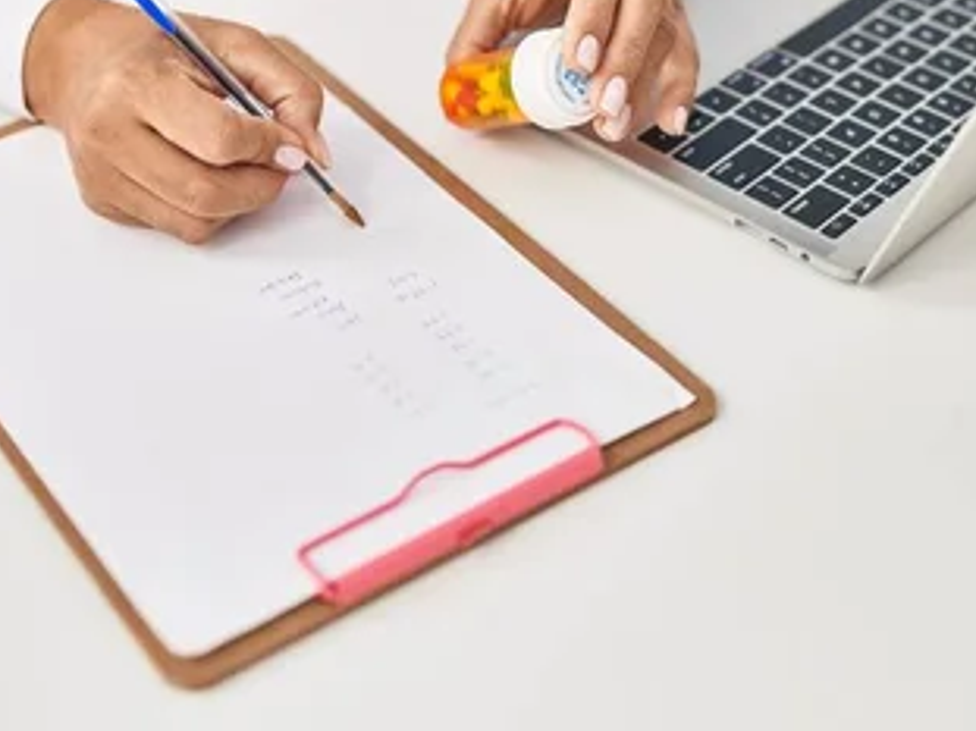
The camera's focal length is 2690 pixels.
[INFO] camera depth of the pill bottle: 103 cm
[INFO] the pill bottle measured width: 3 cm
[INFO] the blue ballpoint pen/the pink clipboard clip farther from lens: The blue ballpoint pen
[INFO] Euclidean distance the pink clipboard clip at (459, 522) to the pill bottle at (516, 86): 22 cm
